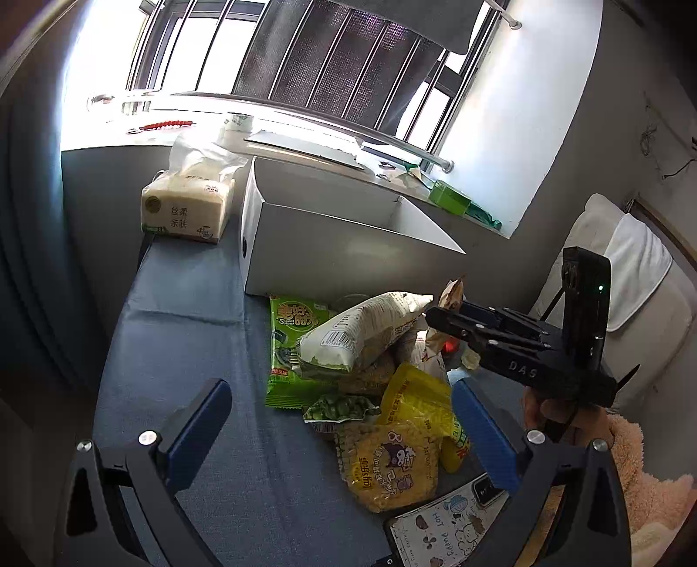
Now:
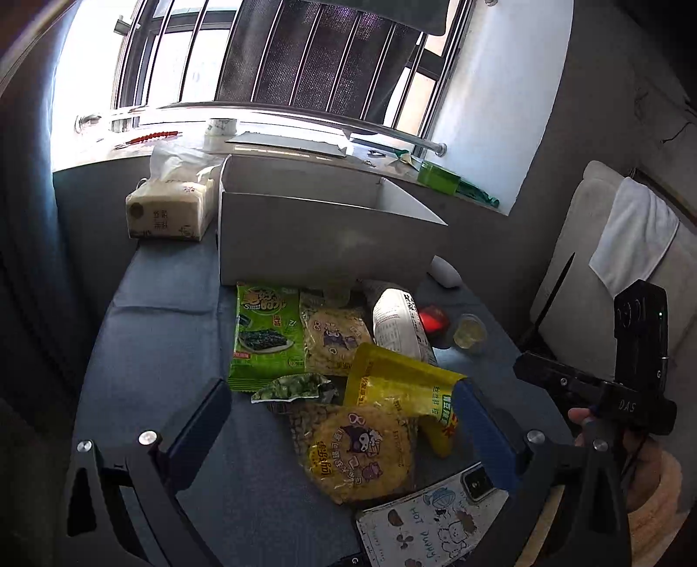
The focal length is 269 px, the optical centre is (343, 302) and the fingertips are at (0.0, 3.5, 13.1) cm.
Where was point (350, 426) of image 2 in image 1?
[390, 443]
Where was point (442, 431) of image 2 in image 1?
[456, 452]
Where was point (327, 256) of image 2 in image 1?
[351, 273]
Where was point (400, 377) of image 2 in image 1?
[429, 398]
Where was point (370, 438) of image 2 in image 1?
[405, 454]
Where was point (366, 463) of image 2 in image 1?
[401, 476]
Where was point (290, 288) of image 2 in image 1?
[320, 304]
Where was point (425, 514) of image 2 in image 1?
[445, 518]
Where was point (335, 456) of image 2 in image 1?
[376, 471]
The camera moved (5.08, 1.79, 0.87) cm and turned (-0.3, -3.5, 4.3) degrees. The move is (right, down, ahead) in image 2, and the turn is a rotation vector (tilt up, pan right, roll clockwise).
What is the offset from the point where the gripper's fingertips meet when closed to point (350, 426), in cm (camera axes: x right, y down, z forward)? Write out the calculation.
In image 1: (390, 443)
Lens distortion: too large to triangulate
Depth ≈ 17.8 cm
Right of the camera ≈ 0.6 cm
Down from the camera ≈ 8.9 cm
From the fingertips = (right, down, depth) − fingertips = (0.6, 8.9, 17.8) − (0.0, 3.5, 13.1) = (0.6, 5.4, 4.7) cm
Between the fingers? no
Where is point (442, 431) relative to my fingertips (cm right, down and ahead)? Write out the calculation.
In image 1: (456, 452)
Lens distortion: too large to triangulate
Depth ≈ 19.7 cm
Right of the camera ≈ 8.4 cm
Down from the camera ≈ 10.9 cm
From the fingertips = (right, down, depth) − fingertips = (8.4, 10.9, 19.7) − (0.0, 3.5, 13.1) = (8.4, 7.4, 6.6) cm
Between the fingers? no
